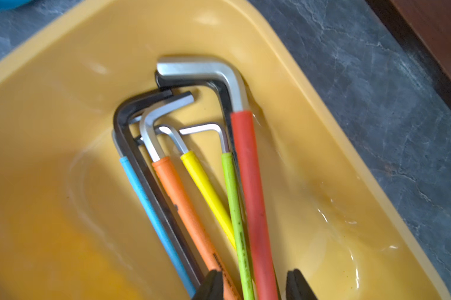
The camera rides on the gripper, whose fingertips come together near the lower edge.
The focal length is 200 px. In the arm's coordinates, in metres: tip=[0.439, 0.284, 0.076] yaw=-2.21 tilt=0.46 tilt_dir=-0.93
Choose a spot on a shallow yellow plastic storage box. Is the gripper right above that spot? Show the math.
Shallow yellow plastic storage box: at (74, 282)
Going straight down, the gripper lands at: (245, 249)
Gap right in the image ≈ -0.095 m
Gap up in the image ≈ -0.007 m
Image right, in the arm's axes = (cos(yaw), sin(yaw)) = (cos(-2.21), sin(-2.21)) = (-0.597, -0.803)
Image up, in the arm's axes = (-sin(yaw), cos(yaw)) = (0.803, -0.597)
Move = gap right * image right + gap up * image up = -0.095 * (-0.597, -0.803) + (-0.007) * (0.803, -0.597) = (0.051, 0.080) m
Target = tip + move = (0.439, 0.284) + (0.051, 0.080) = (0.490, 0.364) m
Length of the move = sqrt(0.051^2 + 0.080^2) = 0.095 m
Lined up (within 0.02 m)? 0.095 >= 0.02, so no
